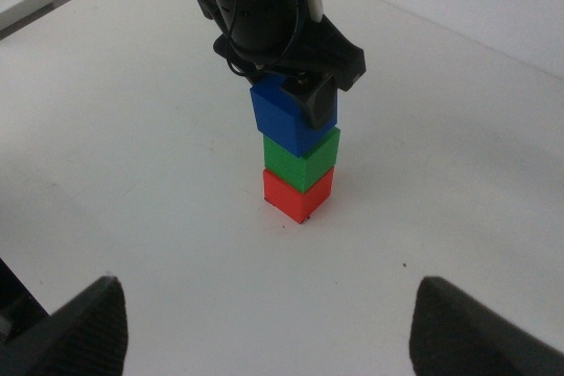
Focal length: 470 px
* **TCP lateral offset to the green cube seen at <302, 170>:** right by 43 millimeters
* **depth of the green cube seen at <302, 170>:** 411 millimeters
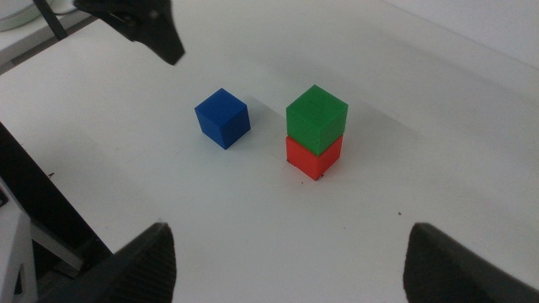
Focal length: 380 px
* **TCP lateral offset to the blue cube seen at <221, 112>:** left by 70 millimeters
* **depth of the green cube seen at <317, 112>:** 410 millimeters
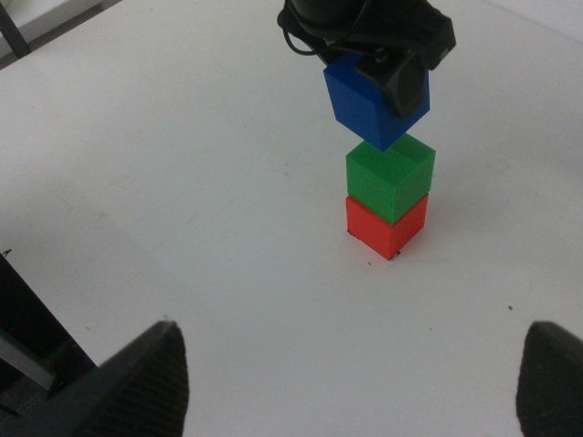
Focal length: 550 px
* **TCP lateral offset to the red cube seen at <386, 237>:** right by 45 millimeters
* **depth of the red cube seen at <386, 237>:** 456 millimeters
